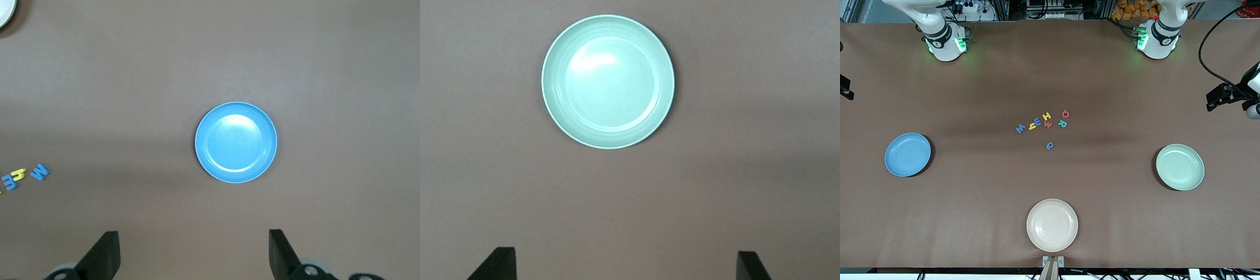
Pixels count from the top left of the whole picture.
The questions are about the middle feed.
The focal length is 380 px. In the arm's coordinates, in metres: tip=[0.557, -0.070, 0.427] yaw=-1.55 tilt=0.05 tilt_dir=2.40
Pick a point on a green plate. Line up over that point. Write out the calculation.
Green plate: at (608, 81)
Where the gripper would land: (652, 133)
Gap right in the image ≈ -0.067 m
Gap up in the image ≈ 0.082 m
Image right, in the arm's axes = (cos(yaw), sin(yaw)) = (cos(-1.55), sin(-1.55)) = (0.021, -1.000)
Image up, in the arm's axes = (-sin(yaw), cos(yaw)) = (1.000, 0.021)
Move = gap right * image right + gap up * image up = -0.067 * (0.021, -1.000) + 0.082 * (1.000, 0.021) = (0.081, 0.069) m
Target = tip + move = (0.557, -0.070) + (0.081, 0.069) = (0.638, -0.001) m
Length of the move = sqrt(0.081^2 + 0.069^2) = 0.106 m
Lined up to begin with (within 0.02 m)? 0.106 >= 0.02, so no
